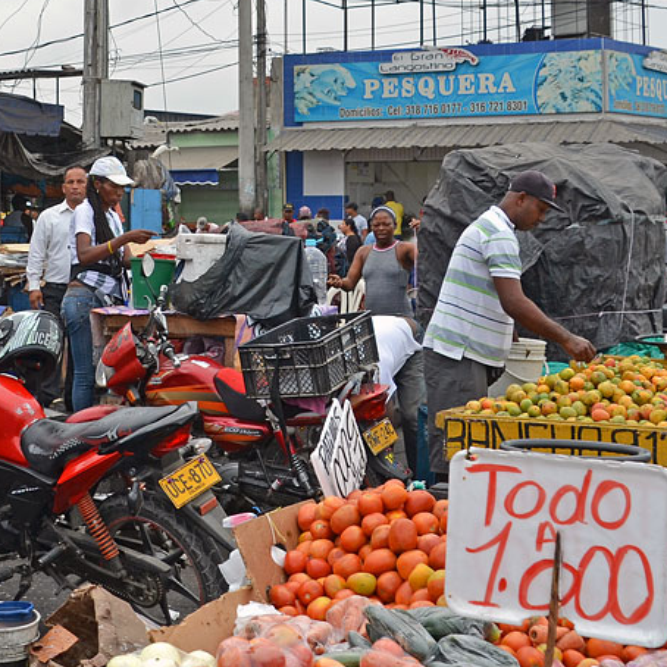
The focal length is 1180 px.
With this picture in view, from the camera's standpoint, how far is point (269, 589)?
4.19 meters

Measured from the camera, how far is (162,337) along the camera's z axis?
275 inches

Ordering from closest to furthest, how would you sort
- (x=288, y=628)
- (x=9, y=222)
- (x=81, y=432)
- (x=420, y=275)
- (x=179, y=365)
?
1. (x=288, y=628)
2. (x=81, y=432)
3. (x=179, y=365)
4. (x=420, y=275)
5. (x=9, y=222)

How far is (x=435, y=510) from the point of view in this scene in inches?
173

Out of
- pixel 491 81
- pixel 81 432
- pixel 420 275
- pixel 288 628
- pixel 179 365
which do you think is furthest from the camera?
pixel 491 81

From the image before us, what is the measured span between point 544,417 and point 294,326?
5.87 ft

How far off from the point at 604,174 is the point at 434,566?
9.96 m

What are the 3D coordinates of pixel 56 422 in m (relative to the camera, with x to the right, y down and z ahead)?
(-1.29, 0.41, 5.53)

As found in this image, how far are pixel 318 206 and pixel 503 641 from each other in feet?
105

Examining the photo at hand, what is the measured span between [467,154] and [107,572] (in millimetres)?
7720

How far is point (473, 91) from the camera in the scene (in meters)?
31.9

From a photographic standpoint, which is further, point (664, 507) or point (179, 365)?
point (179, 365)

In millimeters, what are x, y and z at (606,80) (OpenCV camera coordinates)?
(6887, -6400, 29958)

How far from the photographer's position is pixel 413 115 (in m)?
32.9

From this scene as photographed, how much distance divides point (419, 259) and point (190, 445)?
688 cm

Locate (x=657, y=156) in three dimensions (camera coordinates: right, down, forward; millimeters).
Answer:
(8882, -4853, 32390)

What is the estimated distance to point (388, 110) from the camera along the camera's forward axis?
33318 mm

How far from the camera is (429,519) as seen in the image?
4.26 meters

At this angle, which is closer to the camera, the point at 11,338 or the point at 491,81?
the point at 11,338

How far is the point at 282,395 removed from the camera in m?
6.51

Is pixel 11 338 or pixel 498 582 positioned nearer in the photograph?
pixel 498 582

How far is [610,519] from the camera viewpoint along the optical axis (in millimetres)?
2755

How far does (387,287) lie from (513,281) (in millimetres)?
3436
